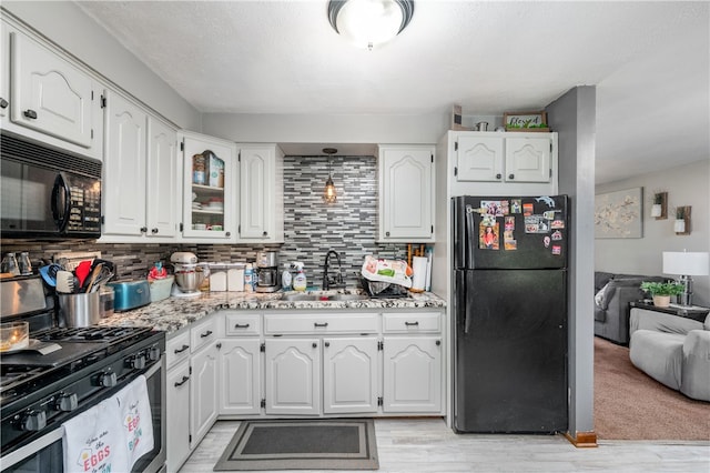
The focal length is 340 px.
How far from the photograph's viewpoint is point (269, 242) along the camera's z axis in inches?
110

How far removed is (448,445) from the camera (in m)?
2.21

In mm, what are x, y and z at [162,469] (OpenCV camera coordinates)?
(-937, 1132, 1655)

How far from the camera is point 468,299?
2262mm

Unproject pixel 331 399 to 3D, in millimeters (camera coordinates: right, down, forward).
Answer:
(-170, 1158, 2422)

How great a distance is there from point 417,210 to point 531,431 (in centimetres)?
173

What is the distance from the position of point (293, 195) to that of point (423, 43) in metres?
1.75

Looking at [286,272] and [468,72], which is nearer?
[468,72]

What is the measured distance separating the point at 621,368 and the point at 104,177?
469cm

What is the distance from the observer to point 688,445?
2.22m

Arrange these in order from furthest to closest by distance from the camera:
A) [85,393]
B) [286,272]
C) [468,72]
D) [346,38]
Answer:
[286,272] > [468,72] > [346,38] > [85,393]

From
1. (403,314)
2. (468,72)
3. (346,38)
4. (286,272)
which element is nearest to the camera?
(346,38)

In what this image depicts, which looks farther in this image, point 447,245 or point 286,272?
point 286,272

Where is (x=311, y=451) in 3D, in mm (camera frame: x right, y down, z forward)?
(-273, 1336, 2115)

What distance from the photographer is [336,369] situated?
7.94 feet

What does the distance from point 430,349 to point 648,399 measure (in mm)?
2006

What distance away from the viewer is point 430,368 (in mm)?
2443

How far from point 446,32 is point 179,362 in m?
2.19

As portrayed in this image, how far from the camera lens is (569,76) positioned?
2094mm

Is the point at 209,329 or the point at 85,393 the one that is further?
the point at 209,329

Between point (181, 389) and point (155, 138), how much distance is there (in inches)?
59.7

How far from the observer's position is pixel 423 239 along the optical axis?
2.75 metres

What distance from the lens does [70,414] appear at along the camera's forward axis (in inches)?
44.1
